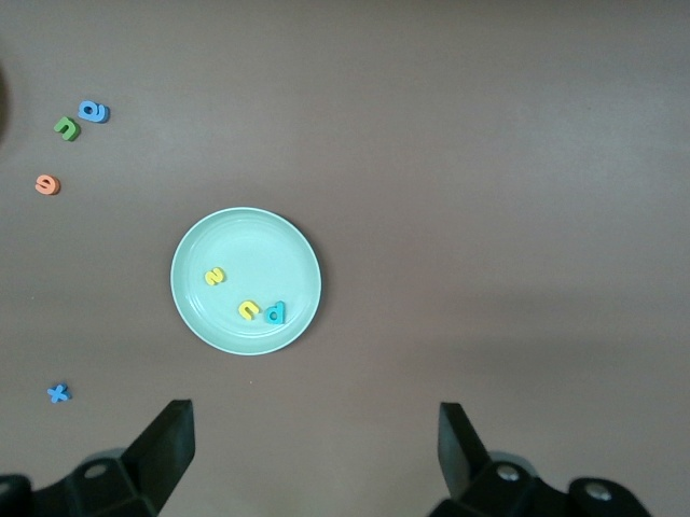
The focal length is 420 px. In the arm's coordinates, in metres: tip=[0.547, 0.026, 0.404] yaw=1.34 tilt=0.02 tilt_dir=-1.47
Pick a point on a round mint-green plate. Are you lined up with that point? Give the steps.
Round mint-green plate: pixel (266, 261)
Where the gripper would land: (343, 267)
Offset right in the image ≈ -0.104 m
Offset up in the image ≈ 0.010 m
Image right, in the arm's axes = (cos(yaw), sin(yaw)) = (cos(1.34), sin(1.34)) = (0.229, 0.973)
Image up, in the arm's axes = (-sin(yaw), cos(yaw)) = (-0.973, 0.229)
Move = offset right · image right + offset up · image up = -0.104 · (0.229, 0.973) + 0.010 · (-0.973, 0.229) = (-0.034, -0.099) m
New position = tip + move = (0.547, 0.026) + (-0.034, -0.099) = (0.513, -0.073) m
Length of the move = √((-0.034)² + (-0.099)²) = 0.105 m
Lined up (within 0.02 m)? 0.105 ≥ 0.02, so no
